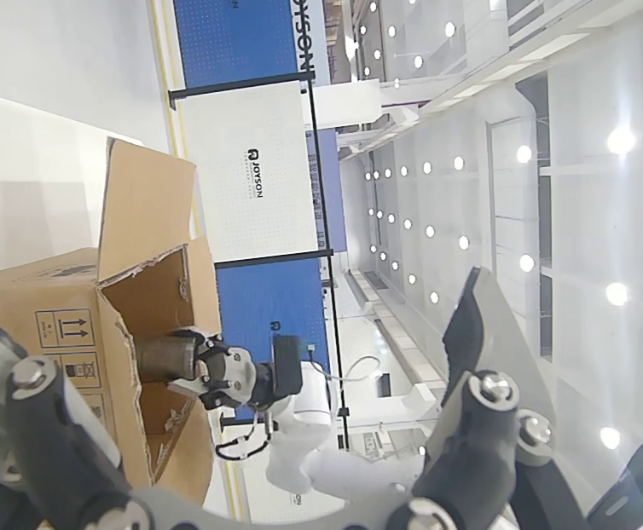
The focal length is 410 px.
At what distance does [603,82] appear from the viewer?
3.74 metres

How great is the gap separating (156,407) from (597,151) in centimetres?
449.5

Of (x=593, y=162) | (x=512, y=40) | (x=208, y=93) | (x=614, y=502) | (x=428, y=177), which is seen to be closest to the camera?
(x=614, y=502)

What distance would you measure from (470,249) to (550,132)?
2.03 m

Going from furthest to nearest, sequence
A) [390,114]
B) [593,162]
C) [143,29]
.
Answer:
[390,114] → [593,162] → [143,29]

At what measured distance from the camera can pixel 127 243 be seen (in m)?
0.36

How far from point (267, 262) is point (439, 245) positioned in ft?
13.45

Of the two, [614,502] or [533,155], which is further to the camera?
[533,155]

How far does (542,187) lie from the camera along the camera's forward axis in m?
4.71

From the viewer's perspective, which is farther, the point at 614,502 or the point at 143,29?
the point at 143,29

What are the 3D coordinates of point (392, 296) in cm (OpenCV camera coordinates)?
(125.9, 55.5, 751.8)

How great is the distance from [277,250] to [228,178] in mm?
697

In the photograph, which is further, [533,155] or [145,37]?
[533,155]

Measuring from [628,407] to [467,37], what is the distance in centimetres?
426.4

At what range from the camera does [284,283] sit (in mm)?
3397

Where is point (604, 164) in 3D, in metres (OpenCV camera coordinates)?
(2.530, -0.906, 3.847)

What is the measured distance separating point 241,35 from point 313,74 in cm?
61.6

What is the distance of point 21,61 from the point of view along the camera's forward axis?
1.32m

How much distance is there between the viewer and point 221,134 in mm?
3130

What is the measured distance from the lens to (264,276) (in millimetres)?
3390

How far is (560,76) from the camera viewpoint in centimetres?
417.1

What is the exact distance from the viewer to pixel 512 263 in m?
5.21

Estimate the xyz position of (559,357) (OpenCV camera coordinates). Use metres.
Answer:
(2.589, 1.006, 4.705)
